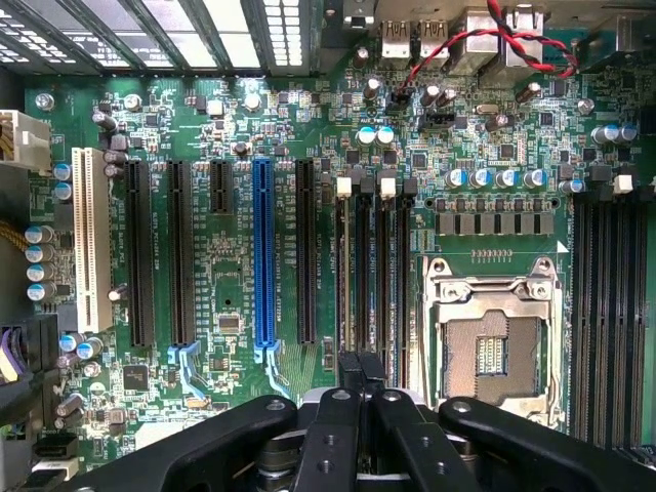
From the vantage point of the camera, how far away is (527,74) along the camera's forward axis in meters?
0.185

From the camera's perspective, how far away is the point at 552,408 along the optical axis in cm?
21.0

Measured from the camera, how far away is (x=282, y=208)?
20.2cm

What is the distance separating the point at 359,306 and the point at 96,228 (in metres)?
0.131

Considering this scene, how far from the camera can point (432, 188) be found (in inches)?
8.07

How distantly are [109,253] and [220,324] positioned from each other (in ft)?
0.211

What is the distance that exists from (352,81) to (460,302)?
0.125 m

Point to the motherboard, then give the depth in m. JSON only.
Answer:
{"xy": [236, 255], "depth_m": 0.203}

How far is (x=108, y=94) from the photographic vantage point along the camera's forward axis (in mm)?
196

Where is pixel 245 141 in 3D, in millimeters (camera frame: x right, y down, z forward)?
(-41, -54, 200)

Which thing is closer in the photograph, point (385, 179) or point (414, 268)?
point (385, 179)

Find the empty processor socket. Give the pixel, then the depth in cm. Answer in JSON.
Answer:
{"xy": [491, 349], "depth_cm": 20.8}

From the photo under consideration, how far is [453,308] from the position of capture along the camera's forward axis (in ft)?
0.673

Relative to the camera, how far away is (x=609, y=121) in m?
0.208

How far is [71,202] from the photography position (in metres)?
0.194

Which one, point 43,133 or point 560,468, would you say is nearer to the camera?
point 560,468

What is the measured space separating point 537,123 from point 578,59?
0.124 ft

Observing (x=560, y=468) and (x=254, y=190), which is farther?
(x=254, y=190)

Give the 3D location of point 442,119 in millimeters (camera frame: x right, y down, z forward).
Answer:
(56, -64, 196)
